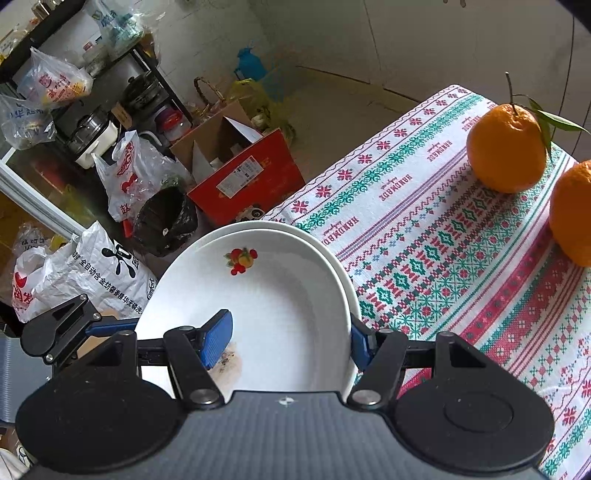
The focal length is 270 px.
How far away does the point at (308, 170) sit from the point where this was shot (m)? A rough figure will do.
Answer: ~1.08 metres
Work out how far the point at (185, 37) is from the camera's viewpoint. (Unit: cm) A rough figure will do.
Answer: ~105 centimetres
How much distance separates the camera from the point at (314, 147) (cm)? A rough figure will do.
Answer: ~112 centimetres
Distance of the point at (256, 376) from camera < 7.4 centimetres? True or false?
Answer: false
